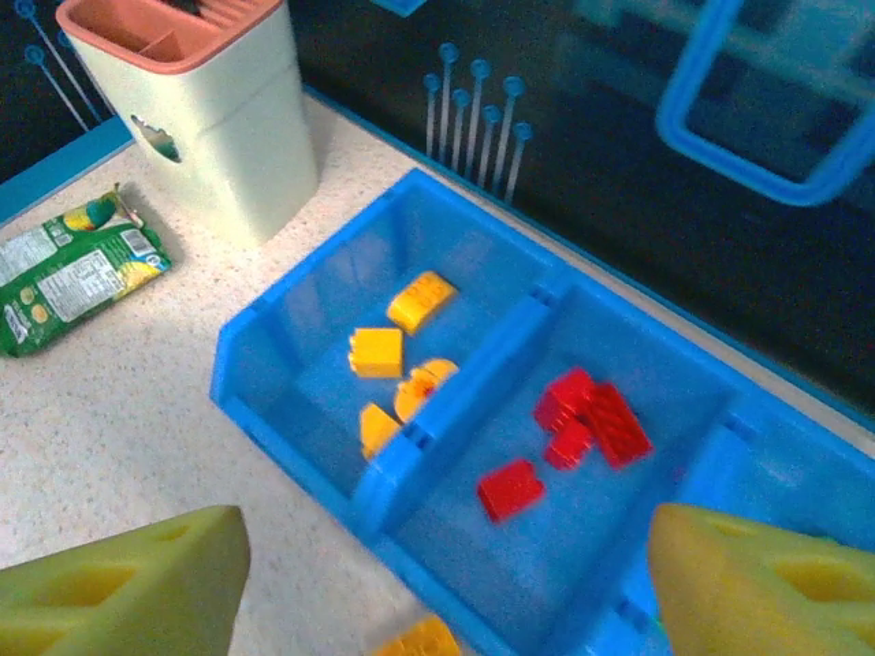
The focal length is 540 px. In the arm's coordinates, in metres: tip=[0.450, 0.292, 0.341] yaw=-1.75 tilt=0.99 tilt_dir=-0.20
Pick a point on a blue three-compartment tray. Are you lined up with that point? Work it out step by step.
Blue three-compartment tray: pixel (548, 581)
Where the gripper would land if lowered vertically: (429, 618)
Offset right in the picture ≈ 0.088 m
Offset up in the picture ≈ 0.025 m
Picture right, in the arm's axes = (cos(yaw), sin(yaw)) = (cos(-1.75), sin(-1.75)) = (-0.178, -0.984)
Picture up, in the arm's axes = (-sin(yaw), cos(yaw)) = (0.984, -0.178)
Move = offset right * picture right + offset up * picture up = 0.088 * (-0.178, -0.984) + 0.025 * (0.984, -0.178) = (0.009, -0.091) m
New position = tip + move = (0.450, 0.292) + (0.009, -0.091) = (0.459, 0.201) m
Distance to move = sqrt(0.009^2 + (-0.091)^2) = 0.091 m
Lined up (within 0.02 m)? 0.091 >= 0.02, so no
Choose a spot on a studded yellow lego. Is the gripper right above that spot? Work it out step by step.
Studded yellow lego: pixel (375, 347)
Where the gripper would land if lowered vertically: (429, 618)
Offset right in the picture ≈ -0.046 m
Offset up in the picture ≈ 0.200 m
Picture right, in the arm's axes = (cos(yaw), sin(yaw)) = (cos(-1.75), sin(-1.75)) = (-0.178, -0.984)
Picture up, in the arm's axes = (-sin(yaw), cos(yaw)) = (0.984, -0.178)
Move = offset right * picture right + offset up * picture up = -0.046 * (-0.178, -0.984) + 0.200 * (0.984, -0.178) = (0.205, 0.010) m
New position = tip + move = (0.450, 0.292) + (0.205, 0.010) = (0.655, 0.302) m
Distance to move = sqrt(0.205^2 + 0.010^2) = 0.205 m
Lined up (within 0.02 m)? 0.205 >= 0.02, so no
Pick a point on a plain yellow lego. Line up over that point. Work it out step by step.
Plain yellow lego: pixel (427, 294)
Where the gripper would land if lowered vertically: (429, 618)
Offset right in the picture ≈ -0.005 m
Offset up in the picture ≈ 0.261 m
Picture right, in the arm's axes = (cos(yaw), sin(yaw)) = (cos(-1.75), sin(-1.75)) = (-0.178, -0.984)
Picture up, in the arm's axes = (-sin(yaw), cos(yaw)) = (0.984, -0.178)
Move = offset right * picture right + offset up * picture up = -0.005 * (-0.178, -0.984) + 0.261 * (0.984, -0.178) = (0.258, -0.042) m
New position = tip + move = (0.450, 0.292) + (0.258, -0.042) = (0.708, 0.250) m
Distance to move = sqrt(0.258^2 + (-0.042)^2) = 0.261 m
Lined up to begin with (within 0.02 m)? 0.261 >= 0.02, so no
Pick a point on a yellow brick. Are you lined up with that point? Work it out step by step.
Yellow brick: pixel (378, 427)
Where the gripper would land if lowered vertically: (429, 618)
Offset right in the picture ≈ -0.041 m
Offset up in the picture ≈ 0.131 m
Picture right, in the arm's axes = (cos(yaw), sin(yaw)) = (cos(-1.75), sin(-1.75)) = (-0.178, -0.984)
Picture up, in the arm's axes = (-sin(yaw), cos(yaw)) = (0.984, -0.178)
Move = offset right * picture right + offset up * picture up = -0.041 * (-0.178, -0.984) + 0.131 * (0.984, -0.178) = (0.136, 0.017) m
New position = tip + move = (0.450, 0.292) + (0.136, 0.017) = (0.586, 0.309) m
Distance to move = sqrt(0.136^2 + 0.017^2) = 0.137 m
Lined up (within 0.02 m)? 0.137 >= 0.02, so no
